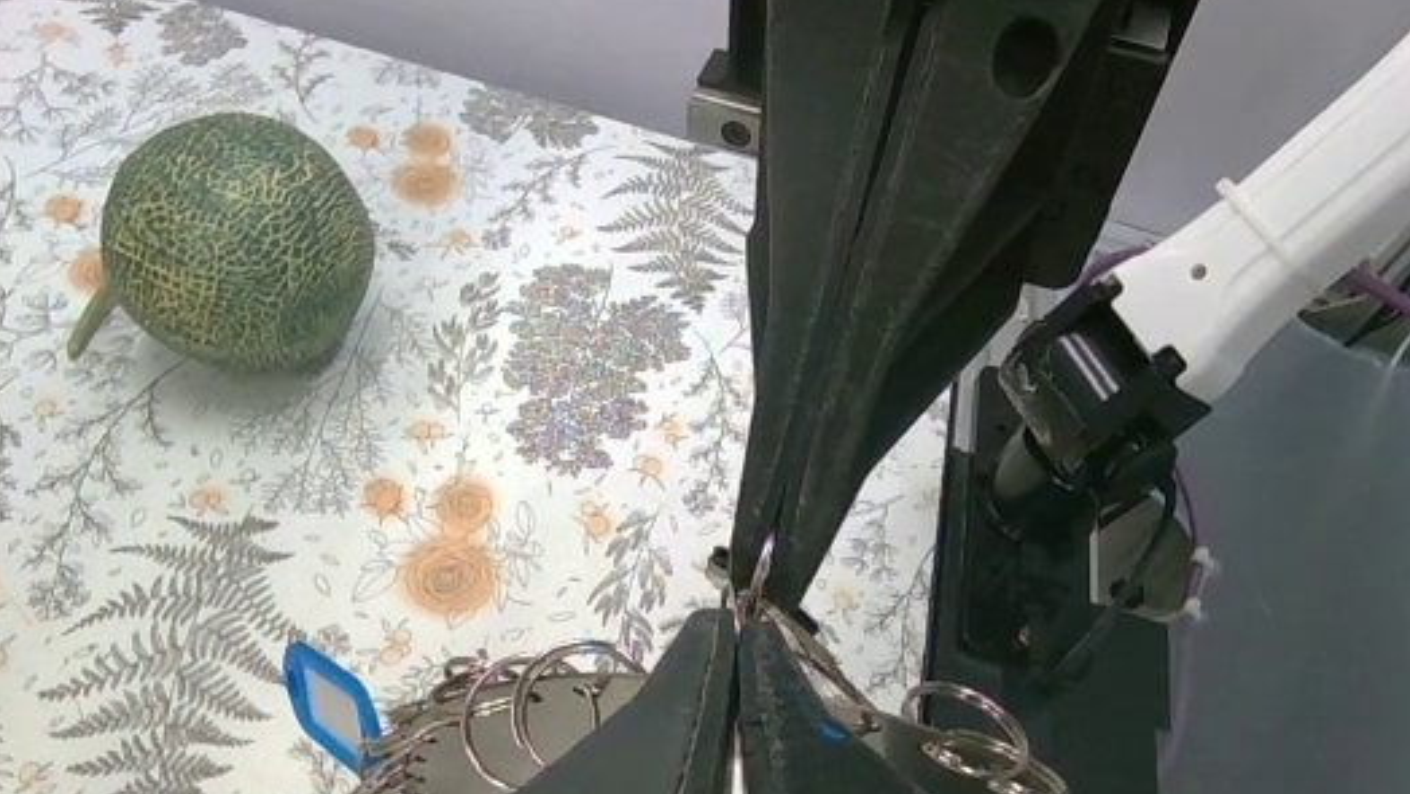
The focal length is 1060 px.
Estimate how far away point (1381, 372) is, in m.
0.73
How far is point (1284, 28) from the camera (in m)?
0.64
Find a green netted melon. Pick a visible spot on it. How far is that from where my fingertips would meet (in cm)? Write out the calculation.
Where the fingertips would meet: at (736, 638), depth ≈ 14.9 cm
Green netted melon: at (238, 232), depth ≈ 45.6 cm
Ahead = object depth - fingertip depth = 45.6 - 14.9 = 30.7 cm
Right of the fingertips ≈ -22.0 cm
Down from the fingertips ≈ -13.9 cm
Total distance = √(ahead² + right² + down²) = √(30.7² + (-22.0)² + (-13.9)²) = 40.2 cm
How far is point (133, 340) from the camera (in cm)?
54.3
